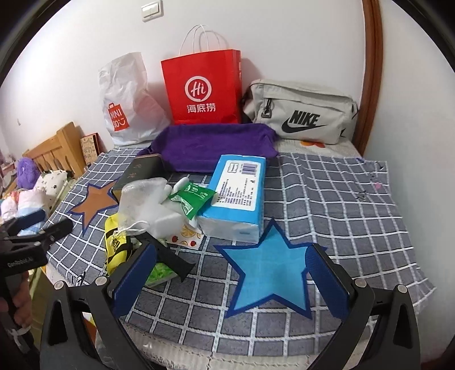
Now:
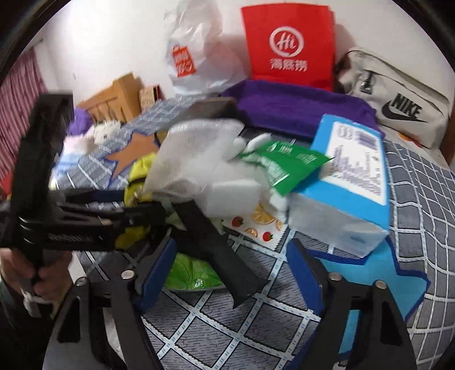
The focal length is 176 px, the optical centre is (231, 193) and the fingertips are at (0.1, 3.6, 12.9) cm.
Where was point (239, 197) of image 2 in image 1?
[171, 225]
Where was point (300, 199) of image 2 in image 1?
[201, 219]
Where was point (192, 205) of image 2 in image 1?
[146, 234]
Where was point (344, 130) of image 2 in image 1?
[233, 166]
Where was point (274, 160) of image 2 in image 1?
[186, 200]
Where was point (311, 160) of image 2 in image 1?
[205, 196]
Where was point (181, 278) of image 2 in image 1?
[151, 276]
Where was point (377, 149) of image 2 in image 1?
[255, 173]
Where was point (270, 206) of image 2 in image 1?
[190, 226]
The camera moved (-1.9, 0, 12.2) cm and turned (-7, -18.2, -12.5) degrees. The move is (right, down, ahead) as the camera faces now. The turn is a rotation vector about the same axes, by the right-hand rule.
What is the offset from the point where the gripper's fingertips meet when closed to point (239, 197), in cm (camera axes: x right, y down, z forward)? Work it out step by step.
Match in image 1: (171, 225)
Lens distortion: too large to triangulate
Estimated depth ≈ 13.9 cm
Right of the camera = (x - centre x) · depth / focal length = (239 - 231) · 13.9 / 176 = 0.6 cm
Down from the camera = (y - centre y) · depth / focal length = (197 - 193) · 13.9 / 176 = 0.3 cm
Offset = (right, down, depth) - fingertips = (0.6, 0.3, 13.9) - (0.1, 3.6, 12.9) = (0.5, -3.3, 1.0) cm
Would closing now pinch that exact spot? no
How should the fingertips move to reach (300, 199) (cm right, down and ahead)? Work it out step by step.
Match in image 1: (201, 219)
Lens distortion: too large to triangulate
Estimated depth ≈ 12.4 cm
Right of the camera ≈ 5.1 cm
Down from the camera ≈ 0.4 cm
Offset = (right, down, depth) - fingertips = (5.1, 0.4, 12.4) - (0.1, 3.6, 12.9) = (5.0, -3.2, -0.5) cm
Would closing now pinch that exact spot? no
